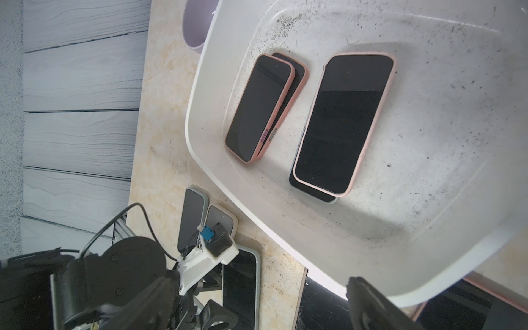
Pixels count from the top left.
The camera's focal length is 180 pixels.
### How should the TCP move, along its own three axes, to reach the pink-cased phone at column 389, row 55? Use metres. No need to be exact.
Looks like 0.14 m right, 0.10 m up and 0.17 m forward.

